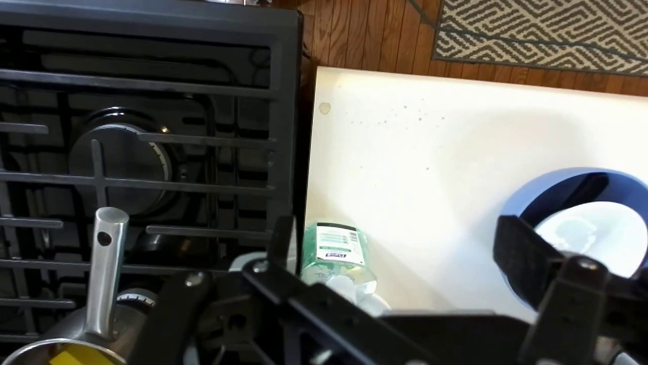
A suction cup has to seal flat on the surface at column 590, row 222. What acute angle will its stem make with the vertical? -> 37°
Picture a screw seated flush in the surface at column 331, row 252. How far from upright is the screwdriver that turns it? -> 90°
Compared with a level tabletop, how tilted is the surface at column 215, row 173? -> 9°
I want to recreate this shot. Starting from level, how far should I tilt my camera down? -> 73°
